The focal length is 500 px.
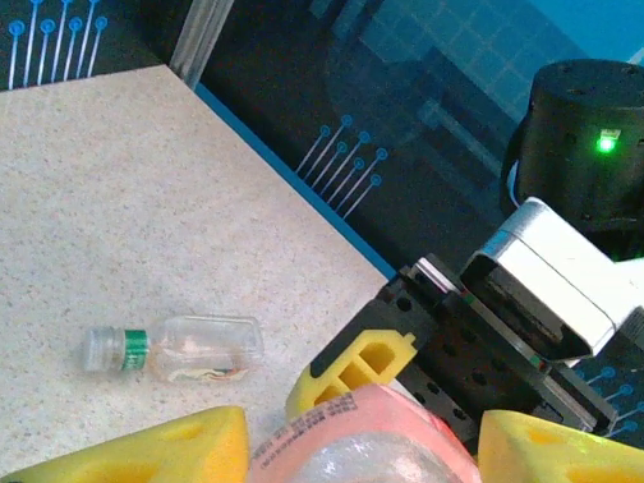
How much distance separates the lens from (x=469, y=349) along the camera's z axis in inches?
7.34

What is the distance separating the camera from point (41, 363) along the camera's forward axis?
45.5cm

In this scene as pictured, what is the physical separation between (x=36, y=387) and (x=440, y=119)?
557 millimetres

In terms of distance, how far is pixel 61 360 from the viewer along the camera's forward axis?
46.5 cm

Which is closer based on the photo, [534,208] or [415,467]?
[415,467]

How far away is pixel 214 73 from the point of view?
84.3cm

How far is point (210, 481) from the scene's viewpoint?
0.074 meters

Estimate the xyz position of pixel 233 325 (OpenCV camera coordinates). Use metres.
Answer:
(-0.091, 0.087, 0.520)

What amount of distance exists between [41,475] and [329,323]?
0.597m

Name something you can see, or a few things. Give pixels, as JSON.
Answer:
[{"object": "green neck band", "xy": [136, 350]}]

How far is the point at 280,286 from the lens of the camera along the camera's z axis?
0.655 meters

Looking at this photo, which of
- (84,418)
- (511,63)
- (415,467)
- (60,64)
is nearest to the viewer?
(415,467)

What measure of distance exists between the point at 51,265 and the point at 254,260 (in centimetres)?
23.4

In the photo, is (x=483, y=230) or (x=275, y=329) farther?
(x=483, y=230)

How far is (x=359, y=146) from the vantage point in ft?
2.488

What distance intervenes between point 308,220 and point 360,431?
664mm

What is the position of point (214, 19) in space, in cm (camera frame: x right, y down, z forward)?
(-16.4, -34.0, 77.9)

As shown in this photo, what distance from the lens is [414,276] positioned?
198 millimetres
